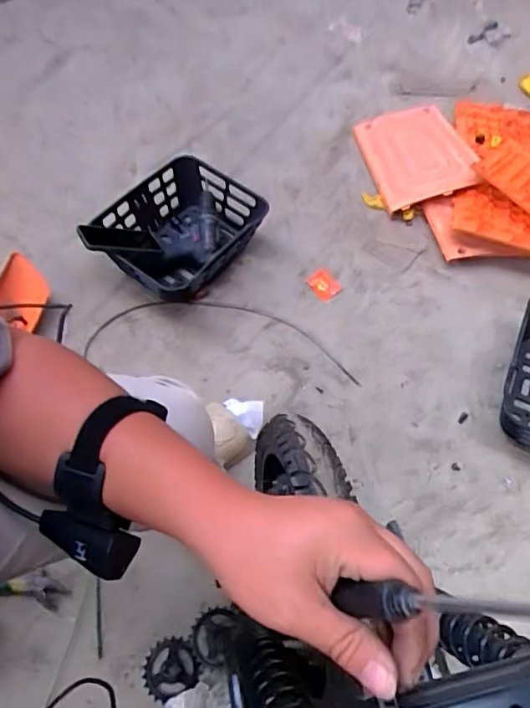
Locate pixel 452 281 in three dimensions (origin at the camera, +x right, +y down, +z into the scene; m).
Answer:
(0.419, -0.161, 1.171)

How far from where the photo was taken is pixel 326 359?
1.048 meters

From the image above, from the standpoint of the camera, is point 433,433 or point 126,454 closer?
point 126,454

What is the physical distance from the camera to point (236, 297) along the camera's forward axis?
44.62 inches

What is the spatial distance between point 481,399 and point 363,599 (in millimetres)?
822

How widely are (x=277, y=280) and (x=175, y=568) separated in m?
0.620

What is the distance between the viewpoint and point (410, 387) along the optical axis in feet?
3.343

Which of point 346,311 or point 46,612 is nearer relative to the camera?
point 46,612

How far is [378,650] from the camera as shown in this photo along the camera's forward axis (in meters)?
0.256

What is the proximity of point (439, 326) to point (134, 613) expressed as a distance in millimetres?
781

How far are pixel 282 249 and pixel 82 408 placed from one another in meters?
0.913

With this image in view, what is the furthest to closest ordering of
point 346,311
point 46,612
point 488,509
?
1. point 346,311
2. point 488,509
3. point 46,612

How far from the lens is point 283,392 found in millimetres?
1018

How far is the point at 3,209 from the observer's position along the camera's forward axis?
1184 mm

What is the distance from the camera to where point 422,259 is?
119.4 cm

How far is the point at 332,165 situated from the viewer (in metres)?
1.370

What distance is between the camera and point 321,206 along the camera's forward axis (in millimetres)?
1307

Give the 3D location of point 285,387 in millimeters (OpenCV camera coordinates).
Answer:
(40, 64, 1022)

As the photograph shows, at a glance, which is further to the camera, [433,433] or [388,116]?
[388,116]

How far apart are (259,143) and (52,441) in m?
1.228

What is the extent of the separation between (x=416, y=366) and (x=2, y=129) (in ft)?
3.866

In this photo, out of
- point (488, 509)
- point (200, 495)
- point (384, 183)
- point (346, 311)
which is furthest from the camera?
point (384, 183)

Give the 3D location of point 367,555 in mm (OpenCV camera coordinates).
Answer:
(52, 102, 265)
